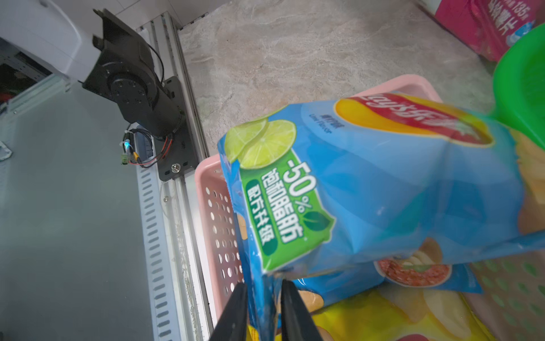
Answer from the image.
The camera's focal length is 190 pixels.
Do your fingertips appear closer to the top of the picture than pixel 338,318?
Yes.
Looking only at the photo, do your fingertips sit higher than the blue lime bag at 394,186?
No.
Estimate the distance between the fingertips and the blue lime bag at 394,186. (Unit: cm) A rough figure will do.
My estimate: 7 centimetres.
